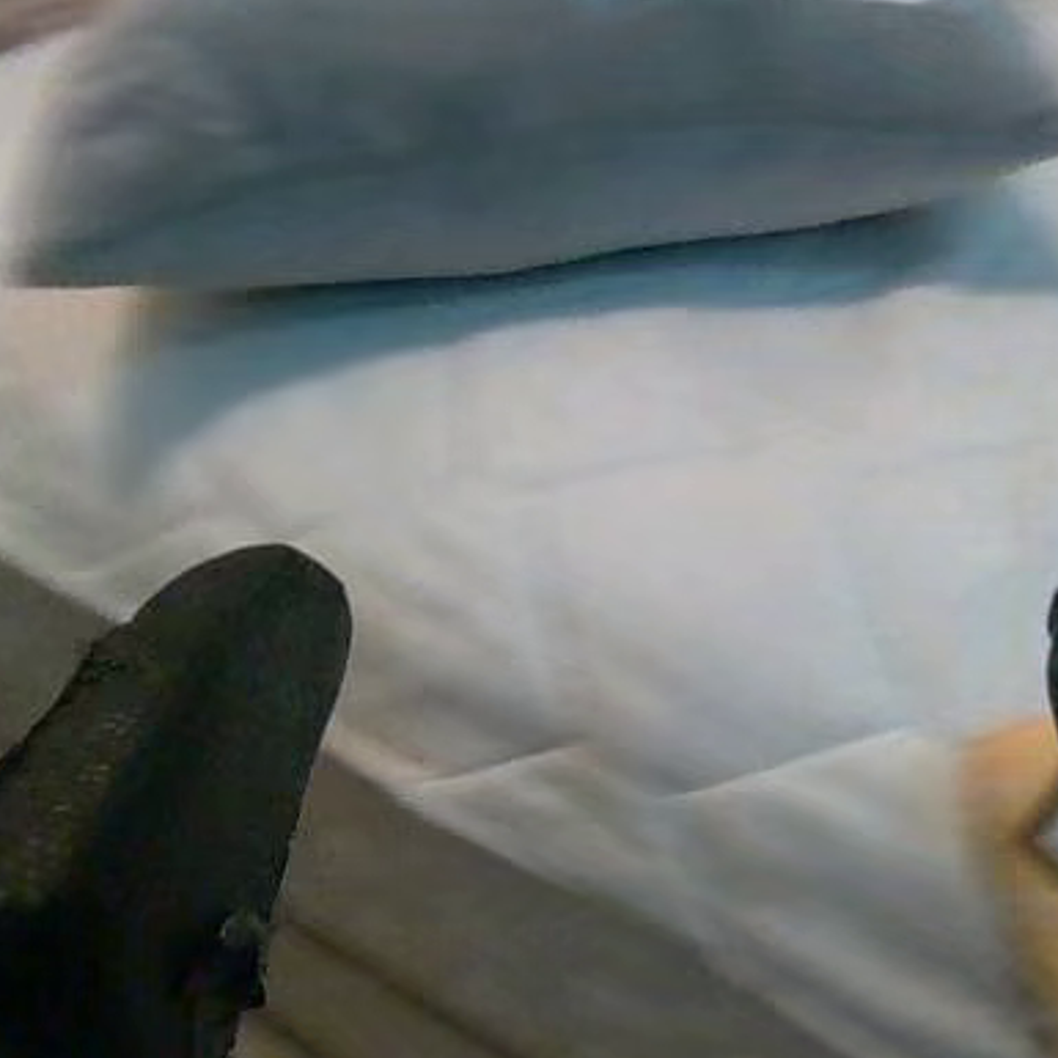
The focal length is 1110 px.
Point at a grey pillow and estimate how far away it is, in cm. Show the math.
Position in the image: (520, 75)
Edge pixels: (68, 92), (1034, 38)
Apparent size = sqrt((1034 - 68)^2 + (92 - 38)^2) = 968 px
Physical size: about 34.5 cm
Distance = focal length * physical size / apparent size = 1110 * 34.5 / 968 = 39.6 cm
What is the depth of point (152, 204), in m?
0.391
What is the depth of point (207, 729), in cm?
7.1
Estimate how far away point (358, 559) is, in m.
0.395
